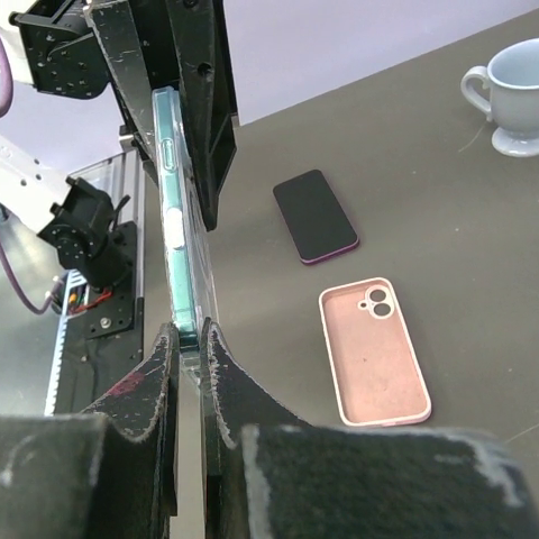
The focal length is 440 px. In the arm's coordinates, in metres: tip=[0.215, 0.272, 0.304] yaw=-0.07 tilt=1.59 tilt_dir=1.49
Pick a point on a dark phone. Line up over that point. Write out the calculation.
Dark phone: pixel (321, 229)
Where the gripper would land: (321, 517)
Error right in the picture ≈ 0.056 m
Error up in the picture ≈ 0.304 m
Picture right, in the arm's axes = (cos(yaw), sin(yaw)) = (cos(-0.07), sin(-0.07)) = (0.998, -0.070)
Picture up, in the arm's axes = (-sin(yaw), cos(yaw)) = (0.070, 0.998)
Move = error right × picture right + error up × picture up = 0.056 × (0.998, -0.070) + 0.304 × (0.070, 0.998) = (0.077, 0.299) m
New position = tip + move = (0.215, 0.272) + (0.077, 0.299) = (0.292, 0.571) m
Length of the move = √(0.077² + 0.299²) = 0.309 m
Lined up already (within 0.02 m)? 0.309 ≥ 0.02, so no
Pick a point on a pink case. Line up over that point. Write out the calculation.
Pink case: pixel (381, 390)
Where the gripper would land: (321, 517)
Error right in the picture ≈ 0.071 m
Error up in the picture ≈ 0.096 m
Picture right, in the arm's axes = (cos(yaw), sin(yaw)) = (cos(-0.07), sin(-0.07)) = (0.998, -0.070)
Picture up, in the arm's axes = (-sin(yaw), cos(yaw)) = (0.070, 0.998)
Move = error right × picture right + error up × picture up = 0.071 × (0.998, -0.070) + 0.096 × (0.070, 0.998) = (0.078, 0.091) m
New position = tip + move = (0.215, 0.272) + (0.078, 0.091) = (0.293, 0.363) m
Length of the move = √(0.078² + 0.091²) = 0.120 m
Lined up already (within 0.02 m)? 0.120 ≥ 0.02, so no
